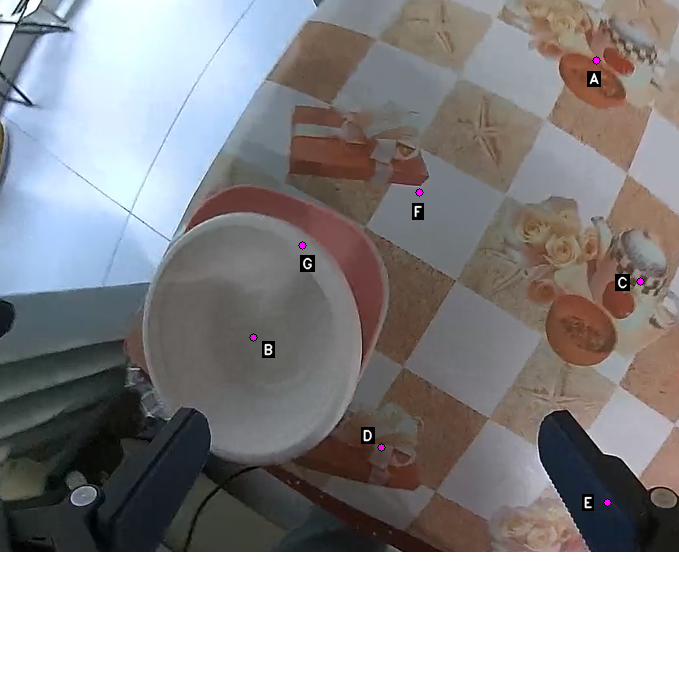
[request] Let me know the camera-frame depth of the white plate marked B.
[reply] 237 mm
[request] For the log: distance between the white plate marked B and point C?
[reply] 249 mm
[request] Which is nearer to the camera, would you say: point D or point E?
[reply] point E
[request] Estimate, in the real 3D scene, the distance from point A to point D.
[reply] 310 mm
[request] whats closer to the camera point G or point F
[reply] point G
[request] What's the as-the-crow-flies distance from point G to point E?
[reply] 160 mm
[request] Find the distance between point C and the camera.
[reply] 201 mm
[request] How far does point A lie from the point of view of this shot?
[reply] 209 mm
